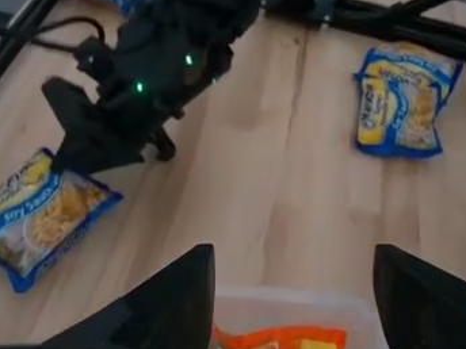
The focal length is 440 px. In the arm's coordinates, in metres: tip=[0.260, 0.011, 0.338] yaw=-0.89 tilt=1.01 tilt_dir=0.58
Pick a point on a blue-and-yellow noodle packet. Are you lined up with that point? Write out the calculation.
Blue-and-yellow noodle packet: at (25, 222)
Where the gripper would land, going straight down: below the picture
Gap right in the picture ~ -0.200 m
Gap up in the picture ~ 0.185 m
Picture right, in the arm's axes = (cos(yaw), sin(yaw)) = (cos(-0.89), sin(-0.89)) = (0.629, -0.777)
Picture up, in the arm's axes = (-sin(yaw), cos(yaw)) = (0.777, 0.629)
Move = gap right * picture right + gap up * picture up = -0.200 * (0.629, -0.777) + 0.185 * (0.777, 0.629) = (0.018, 0.272) m
Target = tip + move = (0.260, 0.011) + (0.018, 0.272) = (0.278, 0.283) m
Distance to move = sqrt(0.018**2 + 0.272**2) = 0.273 m
Lined up (within 0.02 m)? 0.273 >= 0.02, so no
